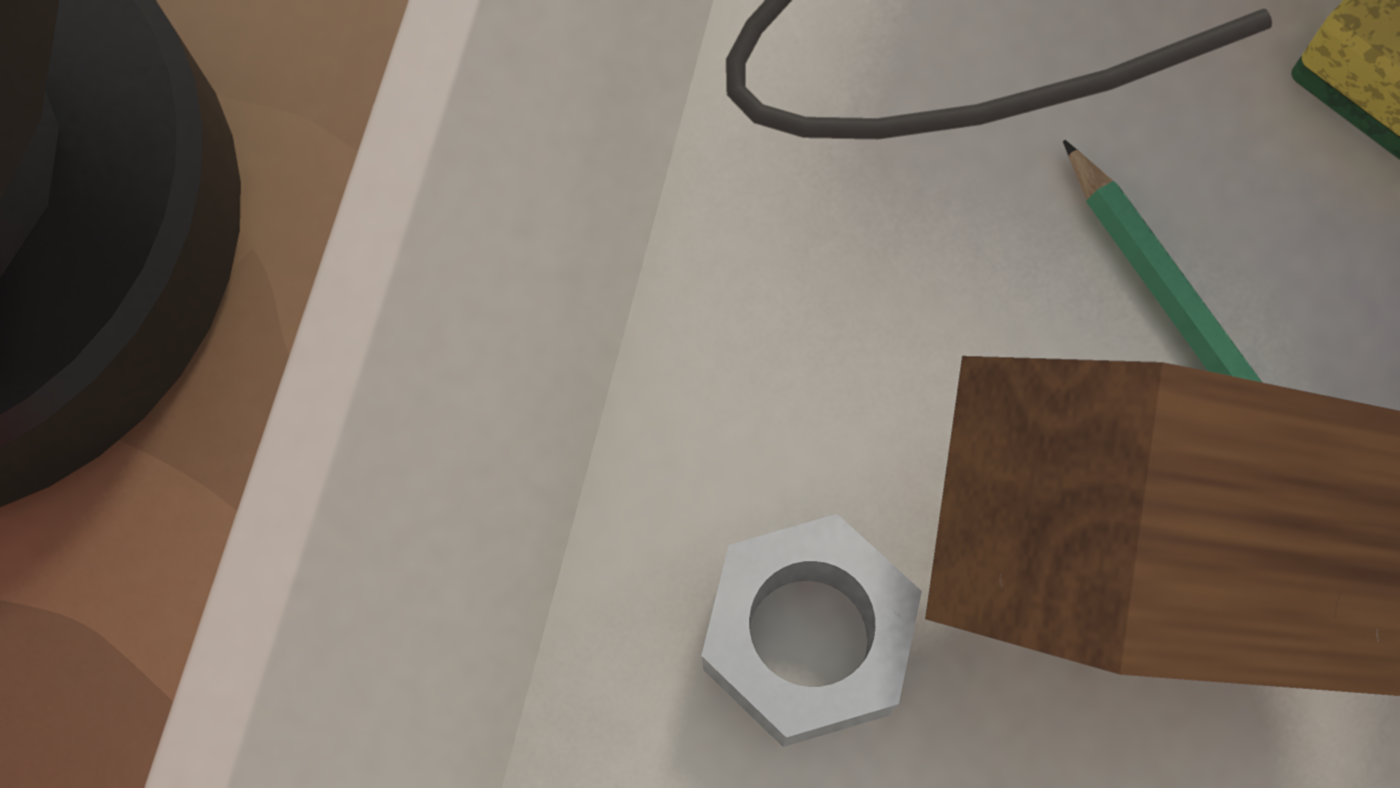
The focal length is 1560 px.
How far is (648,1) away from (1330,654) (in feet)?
0.535

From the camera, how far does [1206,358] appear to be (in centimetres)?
33.1

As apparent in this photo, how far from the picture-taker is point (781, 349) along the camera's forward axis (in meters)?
0.339

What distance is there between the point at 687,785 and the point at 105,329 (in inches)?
5.79

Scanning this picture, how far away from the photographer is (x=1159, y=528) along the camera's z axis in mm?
241

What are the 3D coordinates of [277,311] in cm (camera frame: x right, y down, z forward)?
(-9.4, -1.8, 34.7)

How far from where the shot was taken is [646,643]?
1.051 ft

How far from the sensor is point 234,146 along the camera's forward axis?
13.99 inches

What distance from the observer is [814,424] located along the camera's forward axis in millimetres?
334

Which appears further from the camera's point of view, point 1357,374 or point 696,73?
point 696,73

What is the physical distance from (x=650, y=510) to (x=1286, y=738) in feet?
0.447

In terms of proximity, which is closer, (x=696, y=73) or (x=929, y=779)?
(x=929, y=779)

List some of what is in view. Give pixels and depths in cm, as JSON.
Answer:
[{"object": "nut", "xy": [838, 569], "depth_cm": 30.6}]

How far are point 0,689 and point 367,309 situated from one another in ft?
0.672

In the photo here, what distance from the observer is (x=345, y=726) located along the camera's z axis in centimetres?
18.7

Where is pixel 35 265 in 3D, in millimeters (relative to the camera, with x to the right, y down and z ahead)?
(-134, -26, 314)

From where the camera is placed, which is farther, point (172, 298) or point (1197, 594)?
point (172, 298)

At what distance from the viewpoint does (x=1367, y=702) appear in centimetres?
31.4
